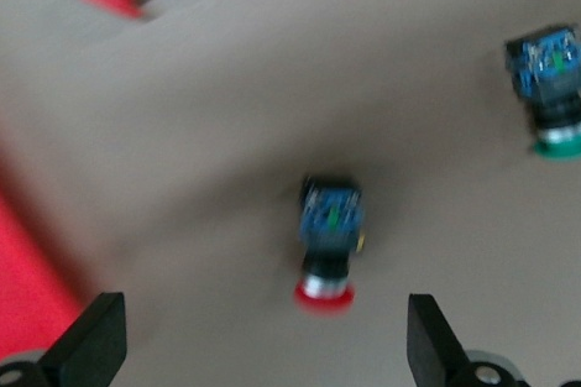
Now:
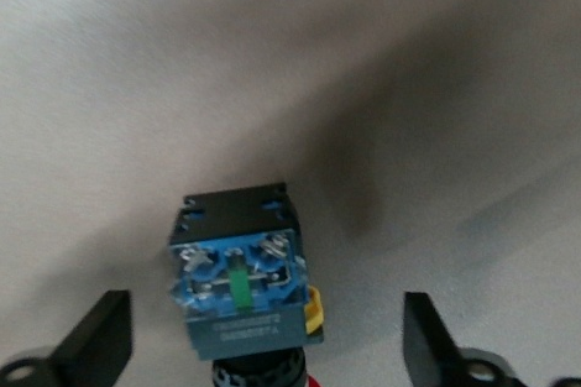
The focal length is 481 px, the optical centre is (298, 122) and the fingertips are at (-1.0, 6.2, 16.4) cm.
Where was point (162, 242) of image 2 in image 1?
[290, 183]
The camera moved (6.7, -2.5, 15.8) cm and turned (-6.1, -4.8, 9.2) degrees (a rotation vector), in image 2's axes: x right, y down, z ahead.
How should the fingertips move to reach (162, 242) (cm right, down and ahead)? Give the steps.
Same point in image 1: (290, 183)
Lens distortion: small
With the camera's turn undone = (290, 183) rotated by (6.1, 4.8, -9.2) degrees = (336, 129)
Shift in x = 336 - 162 = 174 px
Pixels from centre = 336 - 298 = 38 px
Depth = (focal length × move right - pixels from centre × move ahead) / shift = (481 × 6.7 - 38 × 15.8) / 174 = (3222.7 - 600.4) / 174 = 2622.3 / 174 = 15.1 cm
Right of the camera = (x - centre x) × depth / focal length = (162 - 298) × 15.1 / 481 = -4.3 cm
Down from the camera = (y - centre y) × depth / focal length = (242 - 122) × 15.1 / 481 = 3.8 cm
Offset = (right, down, depth) - fingertips = (-4.3, 3.8, 15.1) - (-1.0, 6.2, 16.4) = (-3.3, -2.4, -1.3) cm
Would closing now pinch that exact spot? no
